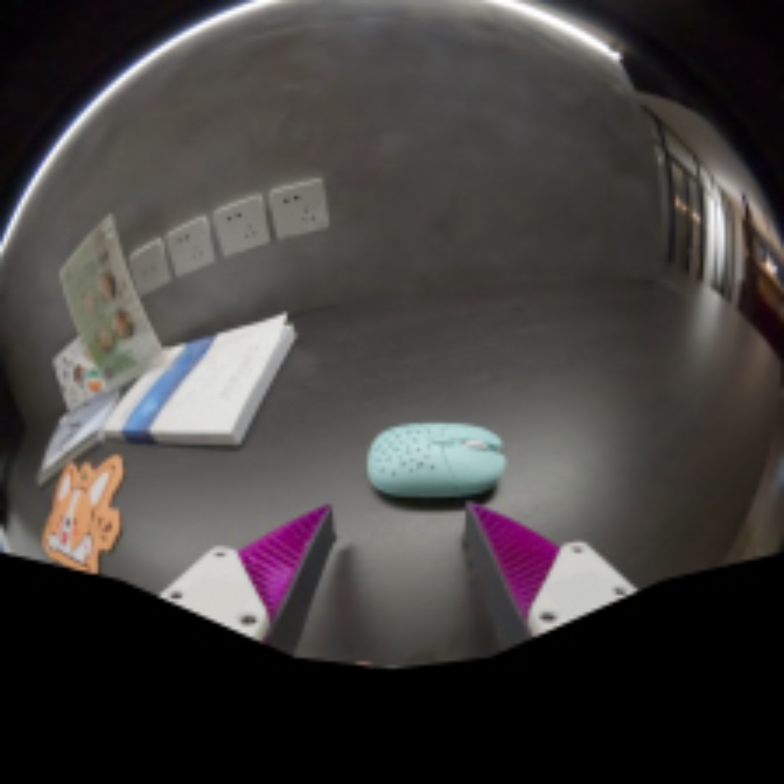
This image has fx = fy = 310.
Question: Knock the mouse at (x=407, y=460) into the booklet at (x=211, y=390): which way does the booklet at (x=211, y=390) go on camera, right or left?
Answer: left

Question: If a cursor moved straight across the picture from left to right, would it pass the mouse at (x=407, y=460) before the booklet at (x=211, y=390)?
Answer: no

Question: Switching sharp focus from the booklet at (x=211, y=390) to the mouse at (x=407, y=460), should the focus distance move farther or nearer?
Answer: nearer

